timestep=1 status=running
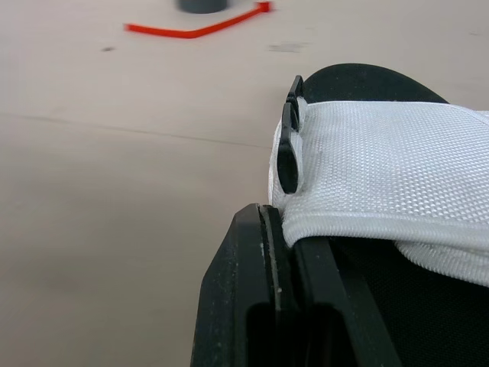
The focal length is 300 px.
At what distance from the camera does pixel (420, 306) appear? 82 mm
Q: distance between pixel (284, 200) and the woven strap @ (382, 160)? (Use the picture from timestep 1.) 33 mm
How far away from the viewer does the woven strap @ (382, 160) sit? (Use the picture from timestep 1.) 87 mm
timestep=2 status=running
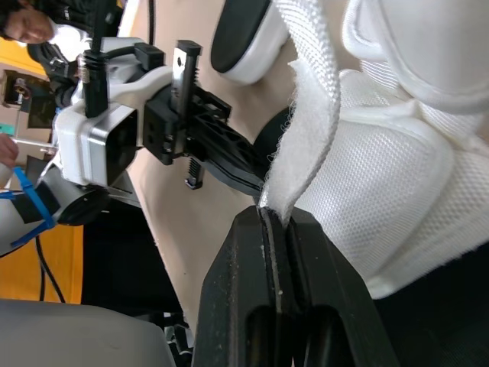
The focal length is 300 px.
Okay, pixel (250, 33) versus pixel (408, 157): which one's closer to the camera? pixel (408, 157)
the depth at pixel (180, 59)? 181 mm
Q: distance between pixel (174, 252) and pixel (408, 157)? 254 mm
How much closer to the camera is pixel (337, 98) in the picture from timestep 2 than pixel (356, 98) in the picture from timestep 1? 68 mm
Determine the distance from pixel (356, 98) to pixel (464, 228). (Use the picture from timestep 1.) 80 mm
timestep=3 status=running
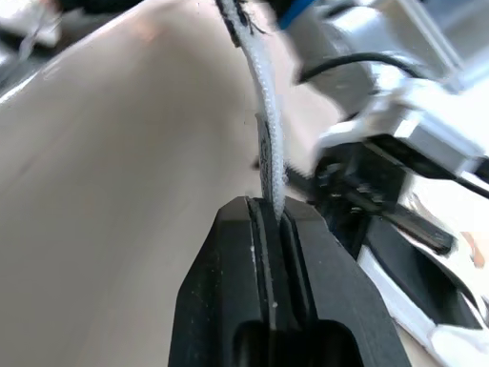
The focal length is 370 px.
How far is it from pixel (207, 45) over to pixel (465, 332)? 310 mm
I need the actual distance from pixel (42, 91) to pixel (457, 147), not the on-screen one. 179 mm
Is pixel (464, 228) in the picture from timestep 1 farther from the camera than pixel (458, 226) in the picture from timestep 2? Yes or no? no
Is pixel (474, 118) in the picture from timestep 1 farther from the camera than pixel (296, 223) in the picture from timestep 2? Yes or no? yes
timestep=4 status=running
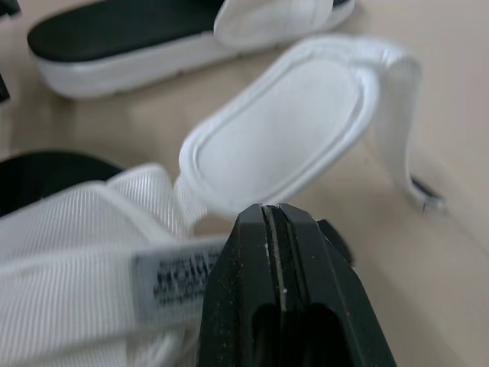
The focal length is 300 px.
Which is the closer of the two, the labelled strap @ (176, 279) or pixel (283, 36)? the labelled strap @ (176, 279)
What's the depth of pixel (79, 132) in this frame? 186 mm
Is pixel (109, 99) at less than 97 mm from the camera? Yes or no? no
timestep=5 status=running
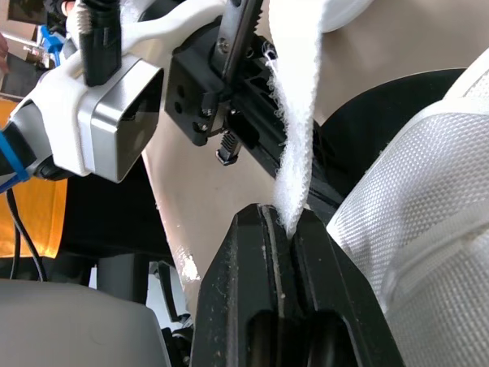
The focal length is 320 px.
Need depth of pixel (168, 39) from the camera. 140 mm
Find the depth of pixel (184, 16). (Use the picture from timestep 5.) 142 mm
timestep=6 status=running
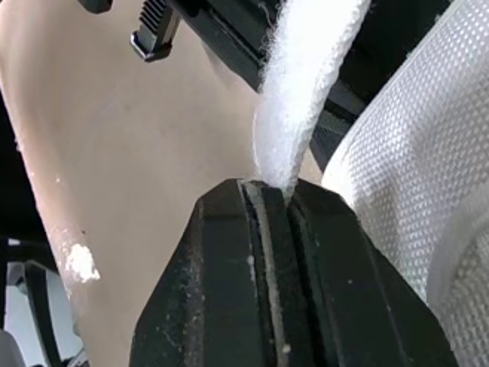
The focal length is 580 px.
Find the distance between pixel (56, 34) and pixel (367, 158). 210 mm
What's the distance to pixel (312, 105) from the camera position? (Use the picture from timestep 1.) 124 mm
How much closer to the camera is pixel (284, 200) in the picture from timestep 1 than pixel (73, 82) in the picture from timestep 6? 190 mm
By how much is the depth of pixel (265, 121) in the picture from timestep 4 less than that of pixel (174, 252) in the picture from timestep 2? 179 mm
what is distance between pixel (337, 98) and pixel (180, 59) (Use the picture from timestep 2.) 142 mm
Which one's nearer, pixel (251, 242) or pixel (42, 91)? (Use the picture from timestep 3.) pixel (251, 242)
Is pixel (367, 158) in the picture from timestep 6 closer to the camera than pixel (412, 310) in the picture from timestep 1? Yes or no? no
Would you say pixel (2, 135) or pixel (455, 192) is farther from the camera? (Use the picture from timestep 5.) pixel (2, 135)
